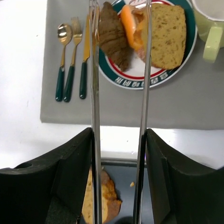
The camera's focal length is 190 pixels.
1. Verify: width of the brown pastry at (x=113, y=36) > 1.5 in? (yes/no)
yes
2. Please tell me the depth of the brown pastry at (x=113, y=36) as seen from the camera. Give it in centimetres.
Maybe 32.5 cm.
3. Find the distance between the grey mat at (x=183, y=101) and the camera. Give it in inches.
Maybe 12.7 in.
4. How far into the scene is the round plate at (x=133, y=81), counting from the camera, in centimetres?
That's 34.9 cm.
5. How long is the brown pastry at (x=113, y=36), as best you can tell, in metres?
close to 0.115 m
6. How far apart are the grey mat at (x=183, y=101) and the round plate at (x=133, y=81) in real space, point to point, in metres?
The distance is about 0.097 m.
